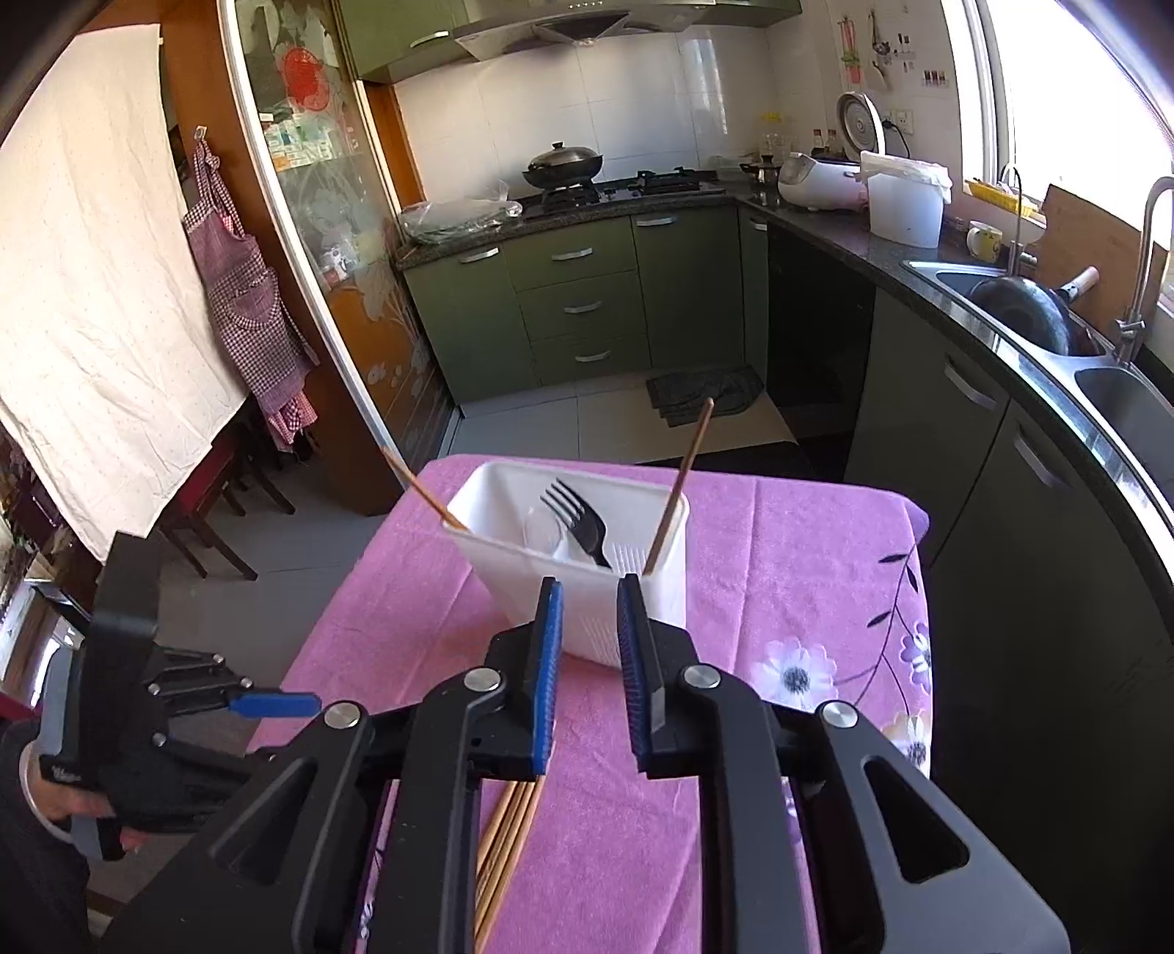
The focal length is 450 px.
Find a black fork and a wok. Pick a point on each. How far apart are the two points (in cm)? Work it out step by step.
Black fork: at (580, 525), depth ≈ 29.3 cm
Wok: at (562, 166), depth ≈ 138.0 cm
Offset in the image plane ≈ 121.1 cm
Depth offset = 138.0 - 29.3 = 108.7 cm
Distance = √(offset in the image plane² + depth offset²) = √(121.1² + 108.7²) = 162.7 cm
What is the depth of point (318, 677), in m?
0.38
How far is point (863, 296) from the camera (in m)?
0.76
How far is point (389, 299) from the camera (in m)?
1.46
